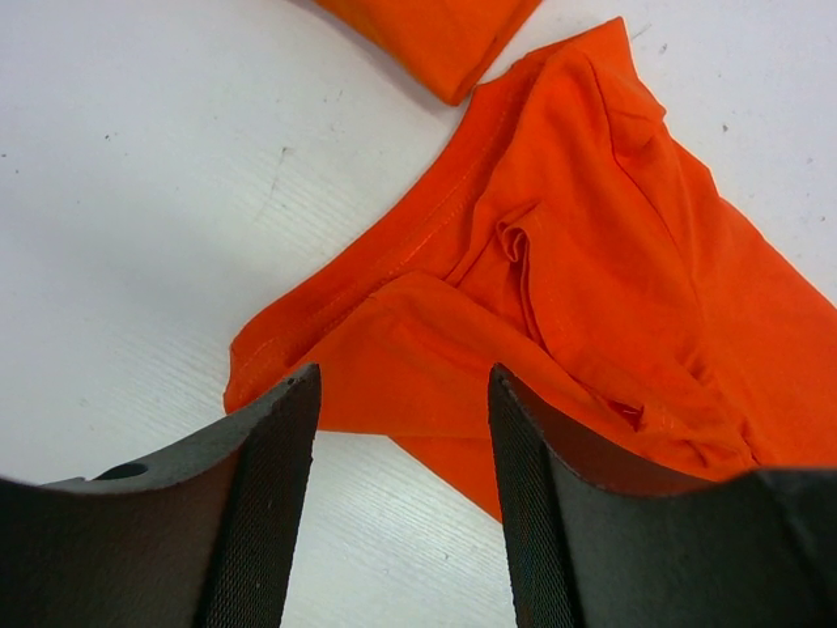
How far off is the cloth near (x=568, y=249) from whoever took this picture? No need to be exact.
10 inches.
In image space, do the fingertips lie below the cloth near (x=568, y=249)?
Yes.
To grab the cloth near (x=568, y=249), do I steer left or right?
Right.
